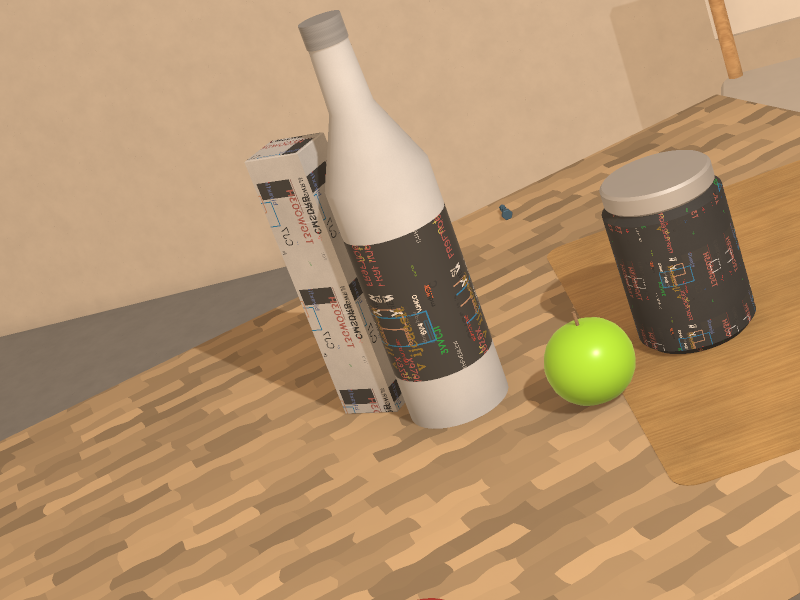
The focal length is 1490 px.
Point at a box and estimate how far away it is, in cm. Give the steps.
Position in the image: (323, 271)
Endpoints: (282, 139), (364, 412)
Size in the image = √((364 − 282)² + (412 − 139)²) = 285 px
Real size ≈ 21.9 cm
Distance from the camera = focal length × real size ÷ size in the image = 1490 × 21.9 ÷ 285 = 114.5 cm
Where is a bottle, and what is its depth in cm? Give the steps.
Position in the image: (402, 245)
Endpoints: (316, 15), (468, 421)
Size in the image = √((468 − 316)² + (421 − 15)²) = 434 px
Real size ≈ 30.5 cm
Distance from the camera = focal length × real size ÷ size in the image = 1490 × 30.5 ÷ 434 = 104.7 cm
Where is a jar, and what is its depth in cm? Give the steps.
Position in the image: (677, 252)
Endpoints: (649, 156), (704, 349)
Size in the image = √((704 − 649)² + (349 − 156)²) = 201 px
Real size ≈ 14.2 cm
Distance from the camera = focal length × real size ÷ size in the image = 1490 × 14.2 ÷ 201 = 105.3 cm
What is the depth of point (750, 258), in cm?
115.6
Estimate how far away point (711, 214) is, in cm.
101.3
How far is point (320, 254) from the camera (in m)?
1.081
